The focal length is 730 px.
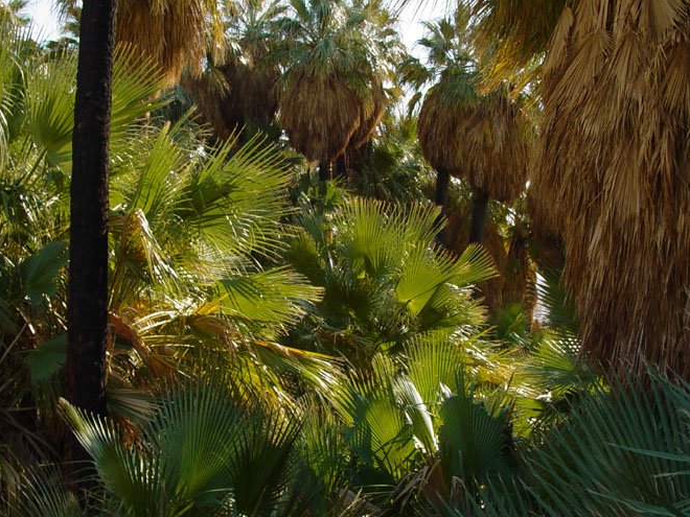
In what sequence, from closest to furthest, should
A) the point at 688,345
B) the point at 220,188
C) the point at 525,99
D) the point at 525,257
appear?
1. the point at 688,345
2. the point at 220,188
3. the point at 525,99
4. the point at 525,257

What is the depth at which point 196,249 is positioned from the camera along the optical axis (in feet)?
18.7

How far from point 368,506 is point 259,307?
255cm

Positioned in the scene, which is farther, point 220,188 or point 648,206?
point 220,188

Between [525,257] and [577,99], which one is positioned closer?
[577,99]

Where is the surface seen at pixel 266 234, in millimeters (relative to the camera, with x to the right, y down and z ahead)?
(-672, -205, 6166)

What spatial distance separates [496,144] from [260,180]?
1289 cm

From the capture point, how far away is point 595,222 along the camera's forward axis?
16.5ft

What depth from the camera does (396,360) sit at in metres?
7.41

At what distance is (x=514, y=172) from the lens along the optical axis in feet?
59.7

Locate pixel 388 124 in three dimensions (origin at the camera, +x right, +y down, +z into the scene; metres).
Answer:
(1.46, -4.52, 24.65)

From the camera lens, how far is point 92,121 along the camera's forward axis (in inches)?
185

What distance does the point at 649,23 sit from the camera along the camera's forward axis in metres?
4.76

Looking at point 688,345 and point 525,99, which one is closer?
point 688,345

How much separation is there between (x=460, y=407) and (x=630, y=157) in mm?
1976

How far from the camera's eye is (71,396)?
4.64m

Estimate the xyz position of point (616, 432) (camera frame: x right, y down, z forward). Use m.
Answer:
(0.94, 0.60, 2.55)

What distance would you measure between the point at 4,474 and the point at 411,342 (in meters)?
4.31

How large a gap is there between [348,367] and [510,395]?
9.92 feet

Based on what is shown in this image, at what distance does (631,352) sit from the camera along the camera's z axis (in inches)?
183

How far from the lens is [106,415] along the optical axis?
4755 millimetres

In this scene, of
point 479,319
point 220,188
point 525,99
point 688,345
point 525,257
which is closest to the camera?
point 688,345

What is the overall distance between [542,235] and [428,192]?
4.50 metres
